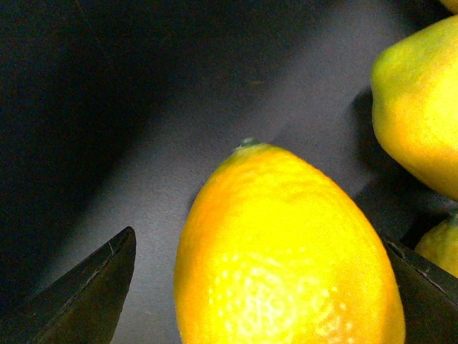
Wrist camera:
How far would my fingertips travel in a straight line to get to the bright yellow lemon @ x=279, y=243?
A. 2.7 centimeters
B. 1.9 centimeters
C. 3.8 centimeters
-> C
